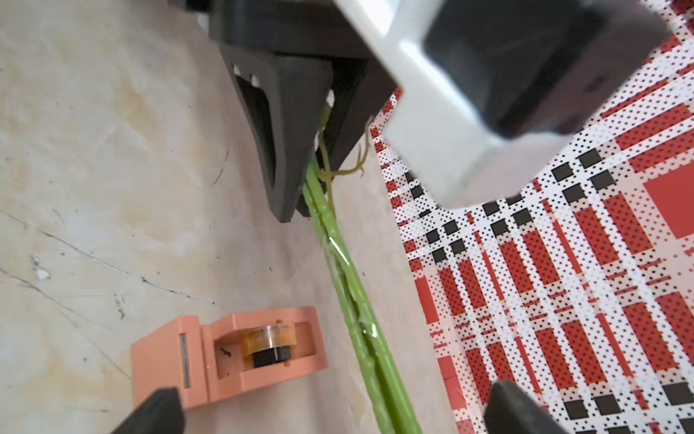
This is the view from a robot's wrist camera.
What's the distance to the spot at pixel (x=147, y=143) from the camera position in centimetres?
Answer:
29.7 centimeters
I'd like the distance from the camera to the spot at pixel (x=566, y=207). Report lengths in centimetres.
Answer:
50.4 centimeters
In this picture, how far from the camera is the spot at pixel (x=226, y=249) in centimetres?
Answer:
32.0 centimeters
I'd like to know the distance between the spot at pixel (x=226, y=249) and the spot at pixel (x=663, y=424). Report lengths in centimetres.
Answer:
48.4 centimeters
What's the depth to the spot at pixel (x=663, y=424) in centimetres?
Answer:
41.5 centimeters
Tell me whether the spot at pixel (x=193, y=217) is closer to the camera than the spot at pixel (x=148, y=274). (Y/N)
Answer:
N
